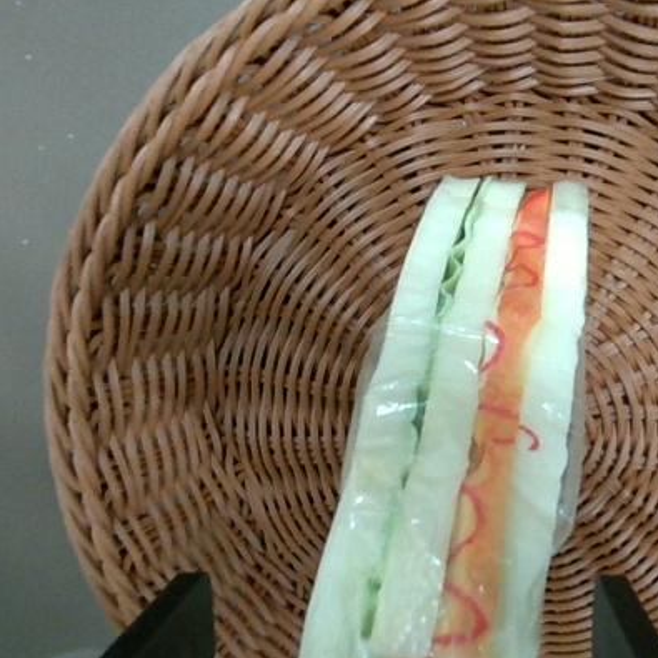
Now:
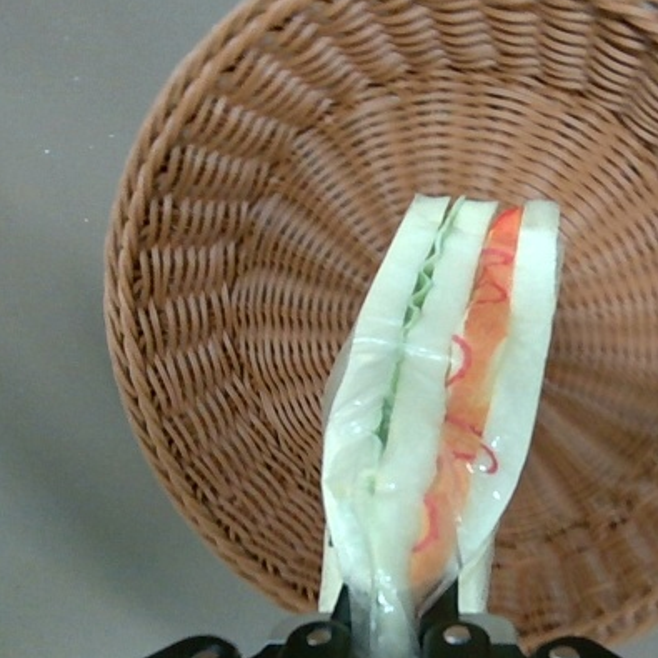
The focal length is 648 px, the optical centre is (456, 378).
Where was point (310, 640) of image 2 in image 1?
on the gripper
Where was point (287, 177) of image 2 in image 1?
[308, 210]
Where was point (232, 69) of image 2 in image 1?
[260, 61]
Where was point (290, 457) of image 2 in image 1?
[279, 566]
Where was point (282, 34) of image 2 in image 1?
[336, 22]
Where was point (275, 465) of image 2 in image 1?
[259, 577]
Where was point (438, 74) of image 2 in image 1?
[520, 98]
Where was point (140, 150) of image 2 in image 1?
[118, 159]
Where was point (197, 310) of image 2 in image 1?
[173, 374]
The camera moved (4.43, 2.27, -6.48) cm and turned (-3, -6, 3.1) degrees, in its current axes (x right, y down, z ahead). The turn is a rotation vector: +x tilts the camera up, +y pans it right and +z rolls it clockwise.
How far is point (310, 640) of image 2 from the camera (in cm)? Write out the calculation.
Same point in image 1: it moves with the camera, so can't triangulate
Depth by eye ≈ 11.6 cm
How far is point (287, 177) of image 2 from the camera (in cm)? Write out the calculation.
Same point in image 1: (308, 210)
Lens distortion: small
With the camera's turn undone = (308, 210) rotated by (3, 6, -3.1) degrees = (367, 183)
Parallax in x = 367 - 287 = 80 px
Pixels from centre = 367 - 456 = -89 px
Depth = (focal length × move right - pixels from centre × move ahead) / parallax = (648 × 4.43 - (-89) × (-6.48)) / 80 = (2870.64 - 576.72) / 80 = 2293.92 / 80 = 28.7 cm
